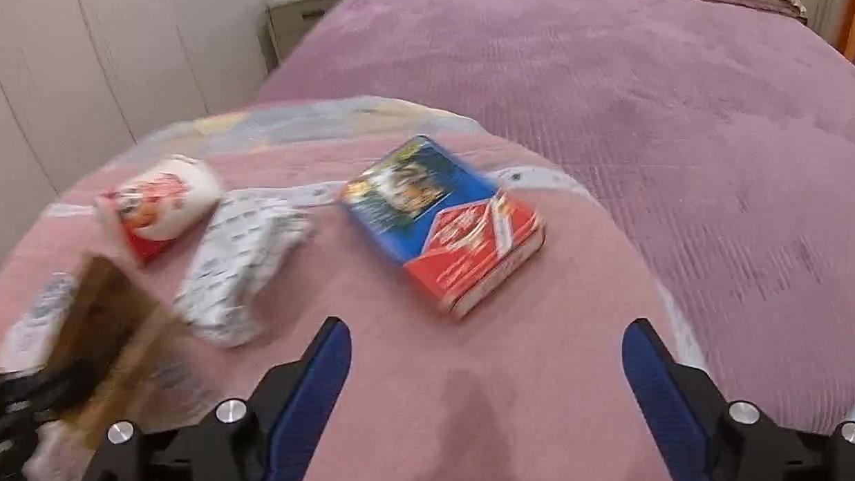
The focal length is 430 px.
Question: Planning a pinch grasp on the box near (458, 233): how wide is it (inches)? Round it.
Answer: 2

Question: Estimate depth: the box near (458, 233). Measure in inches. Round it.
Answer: 7

